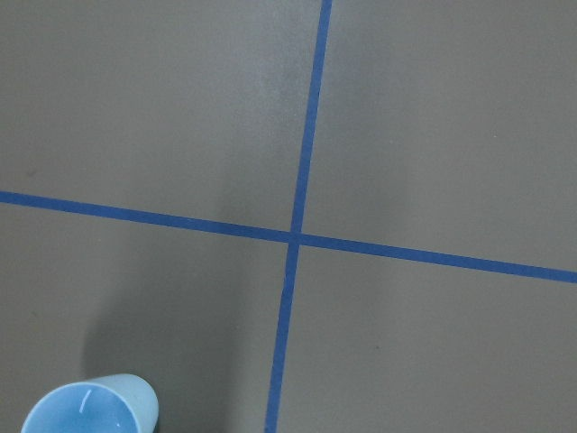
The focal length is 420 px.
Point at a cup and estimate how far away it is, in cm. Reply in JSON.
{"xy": [121, 397], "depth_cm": 28.3}
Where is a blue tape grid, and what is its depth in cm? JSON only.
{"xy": [295, 238], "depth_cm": 37.8}
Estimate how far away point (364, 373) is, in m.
0.36
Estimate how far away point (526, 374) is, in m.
0.37
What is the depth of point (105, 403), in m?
0.34
